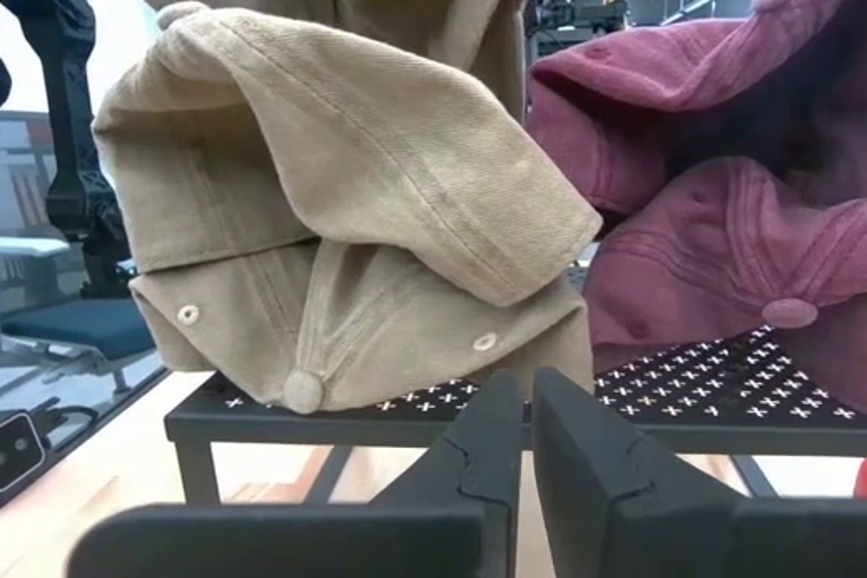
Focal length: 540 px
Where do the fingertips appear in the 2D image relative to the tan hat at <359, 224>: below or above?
Below.
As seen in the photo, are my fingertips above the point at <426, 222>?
No.
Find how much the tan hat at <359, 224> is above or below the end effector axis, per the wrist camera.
Up by 12 mm.
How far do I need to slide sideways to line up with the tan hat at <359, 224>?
Left by 53 mm.
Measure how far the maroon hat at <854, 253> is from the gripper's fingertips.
~165 mm.
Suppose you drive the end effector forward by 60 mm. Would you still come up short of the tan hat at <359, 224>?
Yes.
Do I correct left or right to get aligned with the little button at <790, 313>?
Right.
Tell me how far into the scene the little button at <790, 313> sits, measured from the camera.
~229 mm.
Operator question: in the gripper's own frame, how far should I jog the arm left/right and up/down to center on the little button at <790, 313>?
Right by 122 mm; down by 32 mm.
